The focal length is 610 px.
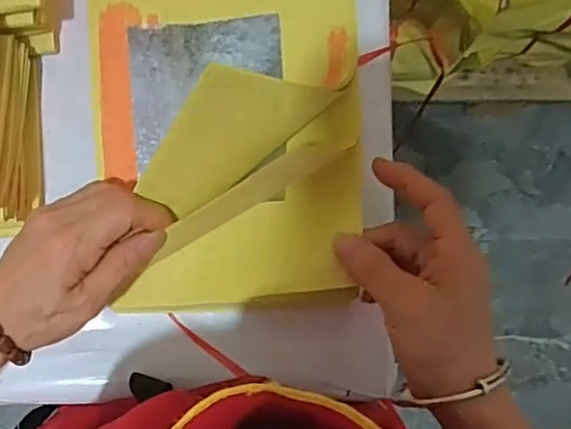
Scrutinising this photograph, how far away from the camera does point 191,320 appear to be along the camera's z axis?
0.400 metres

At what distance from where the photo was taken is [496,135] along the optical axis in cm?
140.0

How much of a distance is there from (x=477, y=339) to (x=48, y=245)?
0.715 feet

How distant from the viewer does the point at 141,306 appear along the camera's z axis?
36.8cm

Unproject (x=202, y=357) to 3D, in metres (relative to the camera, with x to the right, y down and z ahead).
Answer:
(-0.055, 0.095, 0.392)

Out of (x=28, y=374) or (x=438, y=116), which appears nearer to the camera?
(x=28, y=374)

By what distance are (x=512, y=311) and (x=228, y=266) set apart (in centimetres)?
115.1

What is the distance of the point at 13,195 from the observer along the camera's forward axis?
1.165 ft

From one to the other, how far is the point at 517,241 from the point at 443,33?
53.0cm

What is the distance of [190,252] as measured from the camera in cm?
37.0

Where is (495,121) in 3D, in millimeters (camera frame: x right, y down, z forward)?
(414, -180, 1385)

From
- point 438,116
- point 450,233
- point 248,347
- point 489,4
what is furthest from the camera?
point 438,116

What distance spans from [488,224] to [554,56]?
1.101 ft

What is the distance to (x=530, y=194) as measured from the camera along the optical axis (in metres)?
1.425

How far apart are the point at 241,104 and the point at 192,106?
0.030 metres

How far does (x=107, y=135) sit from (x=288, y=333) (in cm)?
17.6

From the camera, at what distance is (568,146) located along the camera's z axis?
1430mm

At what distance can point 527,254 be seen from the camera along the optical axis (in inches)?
55.12

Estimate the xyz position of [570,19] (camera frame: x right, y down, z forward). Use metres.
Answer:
(0.402, -0.274, 1.029)

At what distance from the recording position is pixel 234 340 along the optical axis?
407 mm

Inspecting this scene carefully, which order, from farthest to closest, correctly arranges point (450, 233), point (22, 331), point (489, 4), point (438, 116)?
point (438, 116) → point (489, 4) → point (450, 233) → point (22, 331)

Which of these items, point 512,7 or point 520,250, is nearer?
point 512,7

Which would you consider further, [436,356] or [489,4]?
[489,4]
